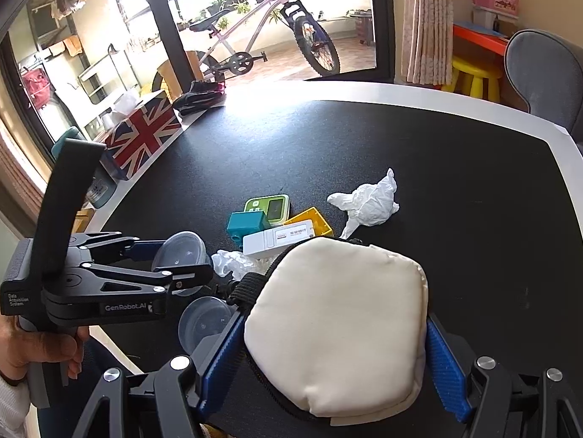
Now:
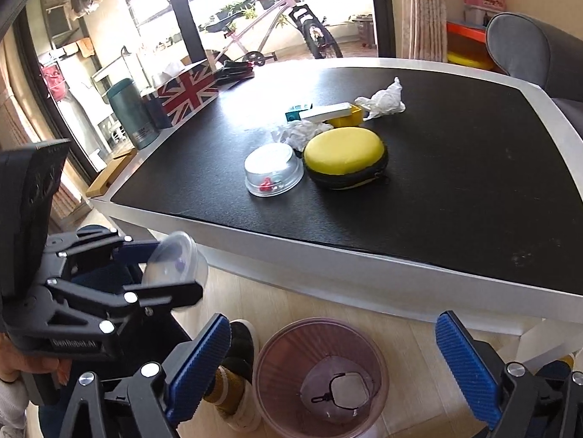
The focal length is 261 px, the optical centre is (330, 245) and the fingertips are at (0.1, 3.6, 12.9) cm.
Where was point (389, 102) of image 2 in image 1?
[375, 212]
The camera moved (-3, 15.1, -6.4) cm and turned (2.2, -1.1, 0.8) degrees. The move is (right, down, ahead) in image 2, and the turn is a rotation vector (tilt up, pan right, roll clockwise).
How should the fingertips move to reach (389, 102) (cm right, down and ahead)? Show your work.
Match in image 1: (375, 212)
Lens distortion: too large to triangulate
Estimated depth ≈ 27.4 cm
Right of the camera ≈ 7.0 cm
Down from the camera ≈ -17.1 cm
Offset = (right, down, depth) - fingertips = (7.0, -17.1, 27.4) - (0.1, 3.6, 12.9) = (6.9, -20.7, 14.5) cm
Between the fingers? no
